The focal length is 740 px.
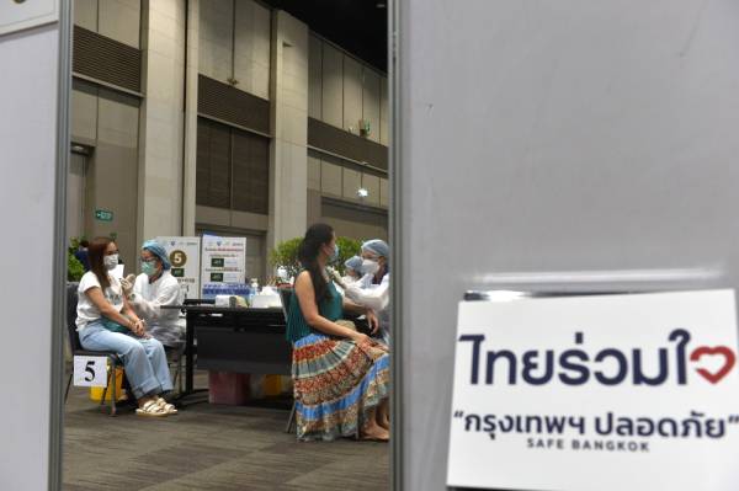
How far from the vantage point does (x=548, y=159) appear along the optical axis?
150 centimetres

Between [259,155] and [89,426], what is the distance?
10748 millimetres

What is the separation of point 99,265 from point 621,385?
14.1 ft

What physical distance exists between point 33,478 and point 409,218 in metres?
1.46

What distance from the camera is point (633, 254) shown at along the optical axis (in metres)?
1.43

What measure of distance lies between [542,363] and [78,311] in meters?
4.29

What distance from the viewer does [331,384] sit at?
436cm

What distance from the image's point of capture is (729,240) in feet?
4.46

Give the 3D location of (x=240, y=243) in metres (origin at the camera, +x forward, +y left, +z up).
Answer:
(8.69, 1.52, 0.03)

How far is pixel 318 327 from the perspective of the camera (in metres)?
4.27

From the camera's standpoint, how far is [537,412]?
1.33m

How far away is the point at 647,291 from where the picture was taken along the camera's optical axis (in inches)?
54.8

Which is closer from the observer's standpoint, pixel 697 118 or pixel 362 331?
pixel 697 118

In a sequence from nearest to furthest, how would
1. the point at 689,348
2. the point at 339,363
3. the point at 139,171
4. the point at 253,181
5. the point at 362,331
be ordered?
the point at 689,348, the point at 339,363, the point at 362,331, the point at 139,171, the point at 253,181

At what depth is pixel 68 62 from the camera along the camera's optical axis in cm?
223

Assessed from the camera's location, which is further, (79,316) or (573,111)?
(79,316)

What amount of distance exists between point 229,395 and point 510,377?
4.55 meters

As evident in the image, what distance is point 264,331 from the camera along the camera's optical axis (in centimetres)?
531

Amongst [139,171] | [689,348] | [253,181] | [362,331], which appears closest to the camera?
[689,348]

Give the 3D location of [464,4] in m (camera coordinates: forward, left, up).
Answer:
(1.59, -0.21, 0.52)

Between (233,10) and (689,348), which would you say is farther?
(233,10)

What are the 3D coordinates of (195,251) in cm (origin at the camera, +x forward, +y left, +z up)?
(874, 207, -7)

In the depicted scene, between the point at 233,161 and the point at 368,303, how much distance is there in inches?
399
